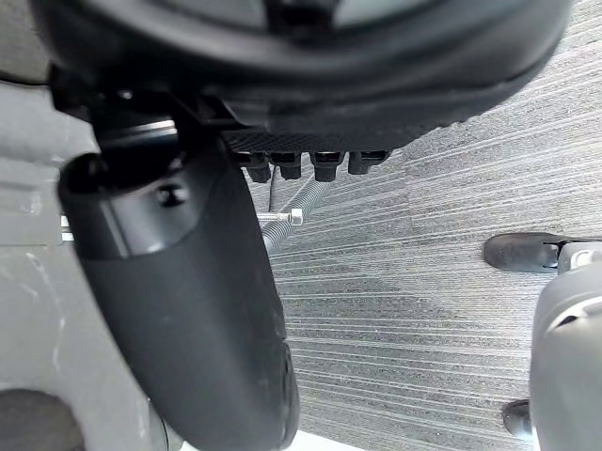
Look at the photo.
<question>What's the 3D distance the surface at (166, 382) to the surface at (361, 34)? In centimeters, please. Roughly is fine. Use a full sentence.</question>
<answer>The vector from the surface at (166, 382) to the surface at (361, 34) has a length of 7 cm.</answer>
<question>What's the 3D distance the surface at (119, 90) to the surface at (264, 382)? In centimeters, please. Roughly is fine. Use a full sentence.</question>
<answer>The vector from the surface at (119, 90) to the surface at (264, 382) has a length of 7 cm.</answer>
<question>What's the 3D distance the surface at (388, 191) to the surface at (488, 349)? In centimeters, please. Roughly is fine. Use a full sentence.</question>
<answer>The vector from the surface at (388, 191) to the surface at (488, 349) has a length of 36 cm.</answer>
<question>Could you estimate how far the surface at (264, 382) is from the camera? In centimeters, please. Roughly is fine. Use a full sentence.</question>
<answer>The surface at (264, 382) appears at a camera distance of 7 cm.</answer>
